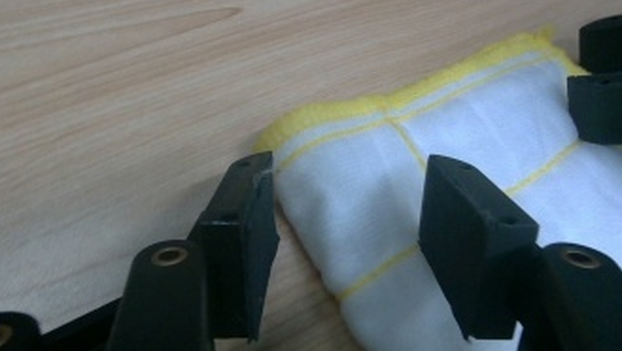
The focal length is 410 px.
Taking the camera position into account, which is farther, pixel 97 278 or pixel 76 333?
pixel 97 278

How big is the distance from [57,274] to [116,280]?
1.3cm

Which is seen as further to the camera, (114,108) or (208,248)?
(114,108)

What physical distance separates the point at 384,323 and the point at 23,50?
4.96 inches

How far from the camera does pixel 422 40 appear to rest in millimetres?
161

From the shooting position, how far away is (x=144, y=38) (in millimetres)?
132

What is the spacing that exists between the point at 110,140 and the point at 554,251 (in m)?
0.11

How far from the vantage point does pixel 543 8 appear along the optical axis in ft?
0.63

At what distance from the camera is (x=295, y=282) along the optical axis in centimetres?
10.3

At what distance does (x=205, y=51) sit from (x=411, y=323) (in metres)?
0.10

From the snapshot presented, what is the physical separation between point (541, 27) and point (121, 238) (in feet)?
0.63

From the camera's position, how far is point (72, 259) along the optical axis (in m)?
0.10

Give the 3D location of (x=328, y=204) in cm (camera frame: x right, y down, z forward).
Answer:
(0.4, 0.7, 9.4)

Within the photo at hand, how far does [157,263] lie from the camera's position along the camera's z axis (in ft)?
0.22

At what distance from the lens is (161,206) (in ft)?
0.35

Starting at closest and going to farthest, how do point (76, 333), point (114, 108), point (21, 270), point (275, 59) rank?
point (76, 333) < point (21, 270) < point (114, 108) < point (275, 59)

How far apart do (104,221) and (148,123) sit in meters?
0.03

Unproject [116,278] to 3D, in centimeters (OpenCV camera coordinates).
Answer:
(-4.5, 2.4, 9.5)

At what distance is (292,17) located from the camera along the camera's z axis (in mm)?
152

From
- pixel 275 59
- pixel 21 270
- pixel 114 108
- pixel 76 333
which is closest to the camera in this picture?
pixel 76 333

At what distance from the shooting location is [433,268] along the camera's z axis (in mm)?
88

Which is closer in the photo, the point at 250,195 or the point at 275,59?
the point at 250,195

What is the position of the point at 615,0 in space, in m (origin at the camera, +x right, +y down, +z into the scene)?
(0.158, -0.091, 0.212)
